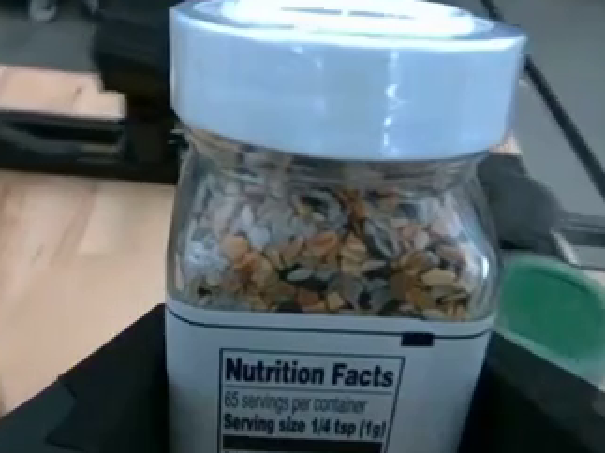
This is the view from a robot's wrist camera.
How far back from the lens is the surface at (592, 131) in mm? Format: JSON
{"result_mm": 2362}
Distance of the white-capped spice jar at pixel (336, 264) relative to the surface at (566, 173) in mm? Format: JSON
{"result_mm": 2238}
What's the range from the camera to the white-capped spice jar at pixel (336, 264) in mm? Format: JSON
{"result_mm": 71}
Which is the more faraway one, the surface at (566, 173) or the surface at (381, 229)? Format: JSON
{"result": "surface at (566, 173)"}
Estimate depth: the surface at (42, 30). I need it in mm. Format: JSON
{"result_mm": 2258}
